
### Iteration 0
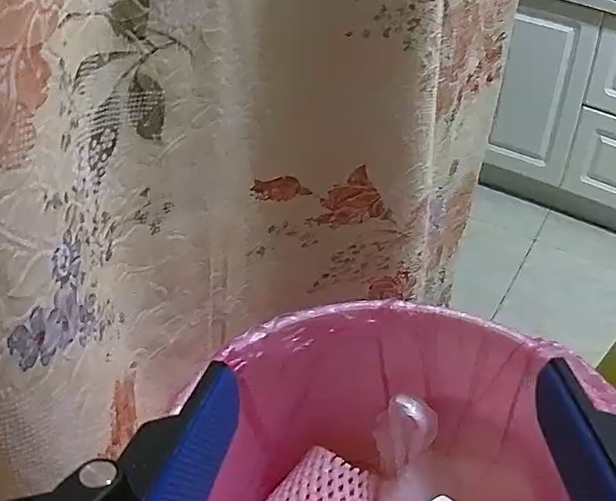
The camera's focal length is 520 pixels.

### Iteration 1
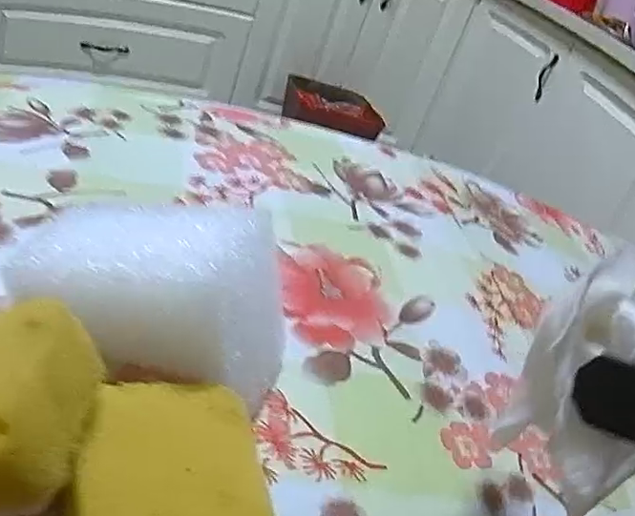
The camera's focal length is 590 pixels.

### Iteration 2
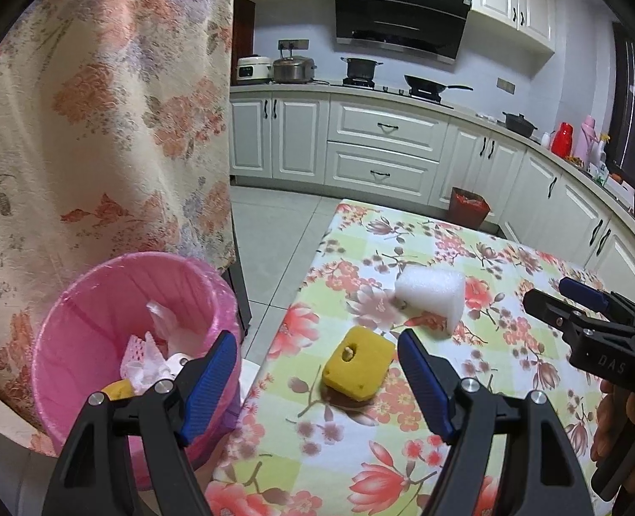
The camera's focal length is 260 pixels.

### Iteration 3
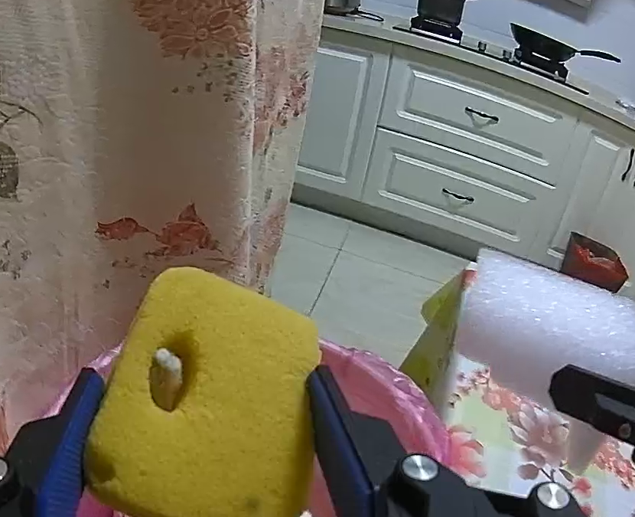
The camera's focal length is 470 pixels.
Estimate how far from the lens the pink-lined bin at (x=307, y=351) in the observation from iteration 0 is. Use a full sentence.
The range from the camera to the pink-lined bin at (x=307, y=351) in the observation from iteration 0 is 30.7 centimeters.
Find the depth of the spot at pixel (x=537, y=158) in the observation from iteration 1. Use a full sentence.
Looking through the camera, the spot at pixel (x=537, y=158) in the observation from iteration 1 is about 131.1 centimeters away.
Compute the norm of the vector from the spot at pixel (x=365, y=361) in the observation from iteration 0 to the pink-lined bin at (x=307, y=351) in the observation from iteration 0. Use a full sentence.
As the crow flies, the spot at pixel (x=365, y=361) in the observation from iteration 0 to the pink-lined bin at (x=307, y=351) in the observation from iteration 0 is 4.2 centimeters.
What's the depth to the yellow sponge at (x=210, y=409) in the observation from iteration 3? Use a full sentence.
The estimated depth of the yellow sponge at (x=210, y=409) in the observation from iteration 3 from the camera is 10.0 centimeters.
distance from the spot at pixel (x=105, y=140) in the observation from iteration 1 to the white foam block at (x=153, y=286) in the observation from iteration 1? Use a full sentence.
distance from the spot at pixel (x=105, y=140) in the observation from iteration 1 to the white foam block at (x=153, y=286) in the observation from iteration 1 is roughly 18.9 centimeters
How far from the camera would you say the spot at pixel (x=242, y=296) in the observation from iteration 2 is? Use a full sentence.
The depth of the spot at pixel (x=242, y=296) in the observation from iteration 2 is 82.7 centimeters.
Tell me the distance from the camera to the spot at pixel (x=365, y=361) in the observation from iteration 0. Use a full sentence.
From where the picture was taken, the spot at pixel (x=365, y=361) in the observation from iteration 0 is about 32.5 centimeters away.
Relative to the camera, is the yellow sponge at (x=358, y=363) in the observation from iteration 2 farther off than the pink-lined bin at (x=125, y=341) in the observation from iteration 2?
Nope.
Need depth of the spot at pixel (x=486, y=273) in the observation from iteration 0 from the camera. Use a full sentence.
The camera depth at the spot at pixel (x=486, y=273) in the observation from iteration 0 is 144.2 centimeters.
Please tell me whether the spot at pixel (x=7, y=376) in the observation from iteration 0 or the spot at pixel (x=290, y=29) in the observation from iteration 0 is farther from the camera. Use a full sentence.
Comparing the spot at pixel (x=290, y=29) in the observation from iteration 0 and the spot at pixel (x=7, y=376) in the observation from iteration 0, the more distant object is the spot at pixel (x=290, y=29) in the observation from iteration 0.
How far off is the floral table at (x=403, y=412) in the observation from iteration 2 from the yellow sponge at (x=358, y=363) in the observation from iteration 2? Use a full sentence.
Going straight from the yellow sponge at (x=358, y=363) in the observation from iteration 2 to the floral table at (x=403, y=412) in the observation from iteration 2 covers 7.2 centimeters.
